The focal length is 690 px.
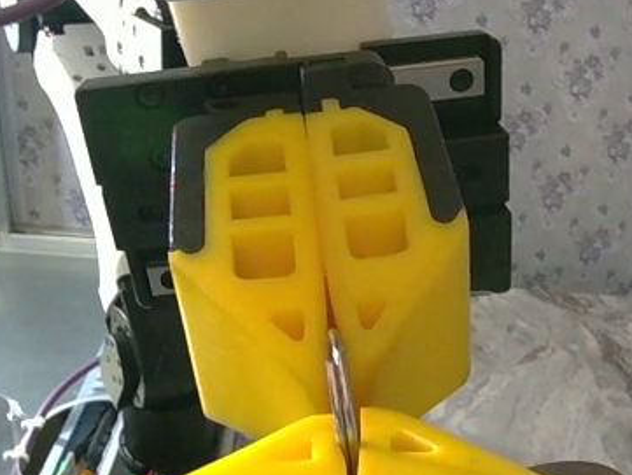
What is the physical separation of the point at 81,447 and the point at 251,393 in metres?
0.448

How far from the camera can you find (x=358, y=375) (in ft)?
0.324

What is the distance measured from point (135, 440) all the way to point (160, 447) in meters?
0.018

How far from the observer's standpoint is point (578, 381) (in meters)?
0.610

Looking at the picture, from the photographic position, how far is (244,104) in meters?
0.152

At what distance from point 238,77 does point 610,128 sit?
0.652m

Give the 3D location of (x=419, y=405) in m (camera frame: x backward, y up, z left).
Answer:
(-0.111, -0.027, -0.017)

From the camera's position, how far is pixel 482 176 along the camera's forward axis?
0.171 m

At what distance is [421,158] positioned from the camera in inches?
4.96

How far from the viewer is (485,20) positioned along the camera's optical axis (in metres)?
0.659

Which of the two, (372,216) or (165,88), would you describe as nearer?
(372,216)

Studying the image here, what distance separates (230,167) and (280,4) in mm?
56

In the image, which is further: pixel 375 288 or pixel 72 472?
pixel 72 472

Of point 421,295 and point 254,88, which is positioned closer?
point 421,295

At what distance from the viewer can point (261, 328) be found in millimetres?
104

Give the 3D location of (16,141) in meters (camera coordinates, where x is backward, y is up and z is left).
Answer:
(-0.735, 0.104, 0.319)

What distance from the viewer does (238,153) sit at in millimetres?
131

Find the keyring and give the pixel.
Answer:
(340, 397)
